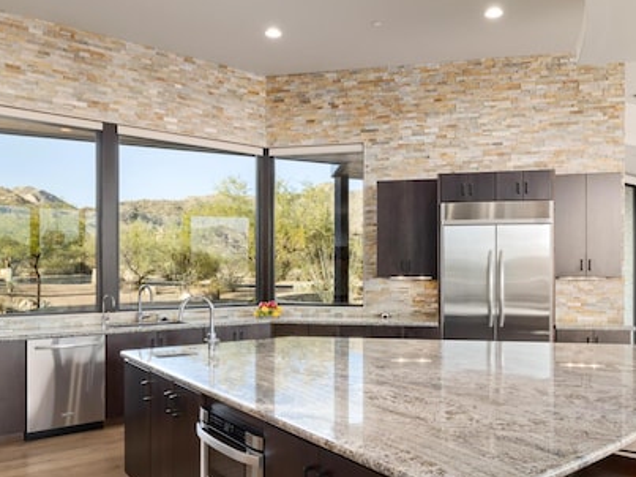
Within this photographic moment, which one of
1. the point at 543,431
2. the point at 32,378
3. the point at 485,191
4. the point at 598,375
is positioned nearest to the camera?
the point at 543,431

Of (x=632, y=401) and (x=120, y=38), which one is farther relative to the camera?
(x=120, y=38)

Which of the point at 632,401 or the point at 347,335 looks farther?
the point at 347,335

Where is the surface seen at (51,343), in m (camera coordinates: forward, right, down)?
(4.63, -2.16, 0.86)

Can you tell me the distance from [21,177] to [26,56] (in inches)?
42.2

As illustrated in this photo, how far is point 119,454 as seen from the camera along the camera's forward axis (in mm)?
4185

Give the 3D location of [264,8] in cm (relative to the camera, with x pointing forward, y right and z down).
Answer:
(500, -46, -200)

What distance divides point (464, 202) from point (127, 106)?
11.4 feet

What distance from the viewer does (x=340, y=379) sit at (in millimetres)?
2433

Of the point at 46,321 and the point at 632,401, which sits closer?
the point at 632,401

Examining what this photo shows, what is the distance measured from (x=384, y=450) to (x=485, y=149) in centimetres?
490

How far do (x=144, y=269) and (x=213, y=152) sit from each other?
5.00 ft

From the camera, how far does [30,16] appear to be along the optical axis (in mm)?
5198

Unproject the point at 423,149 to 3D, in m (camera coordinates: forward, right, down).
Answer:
(6.06, 1.16, -0.97)

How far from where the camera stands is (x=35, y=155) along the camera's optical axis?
5276mm

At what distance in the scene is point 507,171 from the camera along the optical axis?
5.50 metres

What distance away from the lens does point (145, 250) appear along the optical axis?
5.83m

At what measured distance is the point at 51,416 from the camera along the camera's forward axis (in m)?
4.62

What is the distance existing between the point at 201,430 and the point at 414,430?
110 cm

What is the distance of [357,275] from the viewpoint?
6.31 metres

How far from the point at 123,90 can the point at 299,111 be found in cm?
189

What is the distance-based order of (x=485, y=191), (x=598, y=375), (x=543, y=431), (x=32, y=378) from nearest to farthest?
(x=543, y=431)
(x=598, y=375)
(x=32, y=378)
(x=485, y=191)

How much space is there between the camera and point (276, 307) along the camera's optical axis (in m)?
6.21
